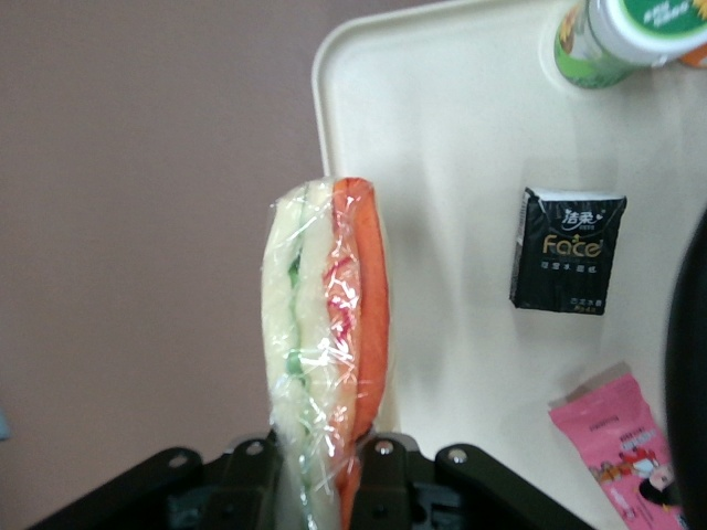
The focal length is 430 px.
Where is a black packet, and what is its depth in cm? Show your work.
Position in the image: (565, 252)
Opposite edges: (559, 311), (575, 193)
Span in pixels = √((575 − 559)² + (311 − 193)²) = 119 px
Physical span ≈ 7.1 cm
Distance from the camera = focal length × physical span / span in pixels = 430 × 7.1 / 119 = 25.7 cm
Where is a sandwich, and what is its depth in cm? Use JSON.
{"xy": [325, 321], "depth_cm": 15.8}
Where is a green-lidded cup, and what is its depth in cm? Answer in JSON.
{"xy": [618, 33], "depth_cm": 17.5}
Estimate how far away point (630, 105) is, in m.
0.25
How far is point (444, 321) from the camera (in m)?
0.30
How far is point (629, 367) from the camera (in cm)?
28.6
